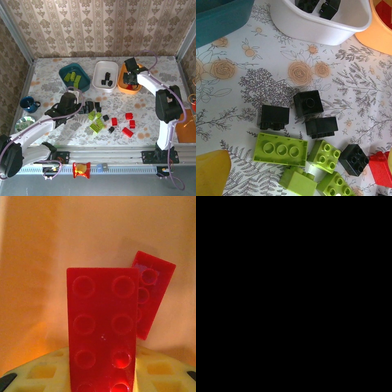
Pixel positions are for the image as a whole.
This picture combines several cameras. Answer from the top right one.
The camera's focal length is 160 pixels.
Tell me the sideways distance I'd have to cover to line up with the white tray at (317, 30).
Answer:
1.4 centimeters right
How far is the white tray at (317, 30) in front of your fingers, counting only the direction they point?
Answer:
18.1 centimeters
